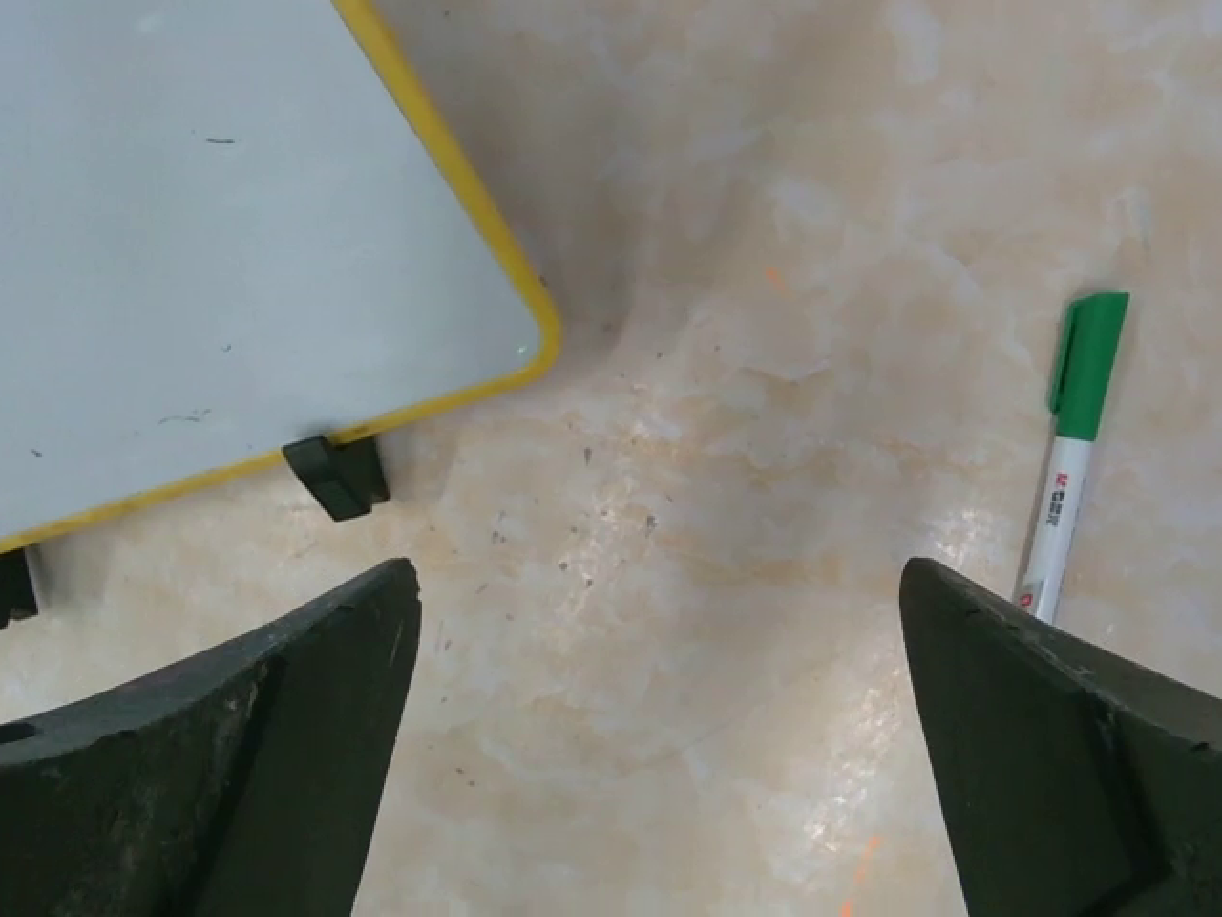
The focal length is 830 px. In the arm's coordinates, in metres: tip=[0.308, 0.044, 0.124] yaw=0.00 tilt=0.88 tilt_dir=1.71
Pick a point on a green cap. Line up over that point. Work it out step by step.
Green cap: at (1095, 316)
Where the gripper would land: (723, 528)
Gap right in the picture ≈ 0.105 m
Gap up in the picture ≈ 0.063 m
Picture right, in the arm's axes = (cos(yaw), sin(yaw)) = (cos(0.00), sin(0.00)) = (1.000, 0.000)
Picture up, in the arm's axes = (-sin(yaw), cos(yaw)) = (0.000, 1.000)
Move = gap right × picture right + gap up × picture up = 0.105 × (1.000, 0.000) + 0.063 × (0.000, 1.000) = (0.105, 0.063) m
Target = tip + move = (0.308, 0.044) + (0.105, 0.063) = (0.413, 0.107) m
Distance to move = √(0.105² + 0.063²) = 0.122 m
Lined up before moving (within 0.02 m)? 0.122 ≥ 0.02, so no
